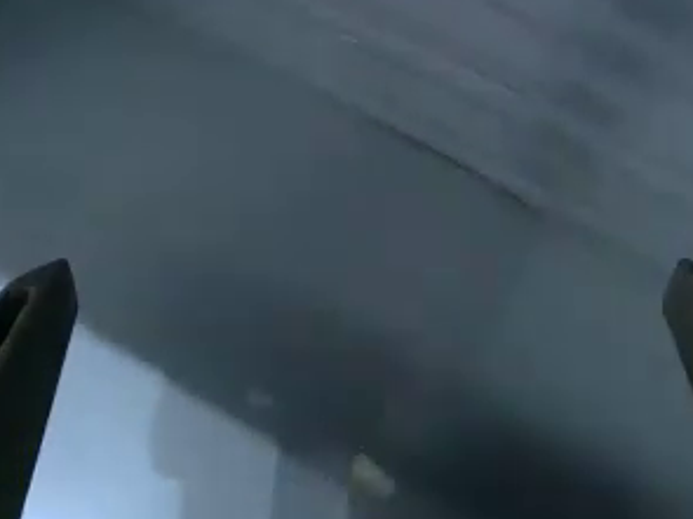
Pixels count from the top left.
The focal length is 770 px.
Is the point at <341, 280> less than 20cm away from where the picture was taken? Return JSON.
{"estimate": false}
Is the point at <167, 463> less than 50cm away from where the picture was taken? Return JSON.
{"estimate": true}
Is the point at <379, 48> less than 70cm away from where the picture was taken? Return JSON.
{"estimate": true}
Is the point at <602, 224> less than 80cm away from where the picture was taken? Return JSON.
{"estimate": true}
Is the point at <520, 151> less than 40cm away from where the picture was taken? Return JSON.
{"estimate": true}
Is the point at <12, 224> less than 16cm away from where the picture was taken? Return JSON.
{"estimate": false}
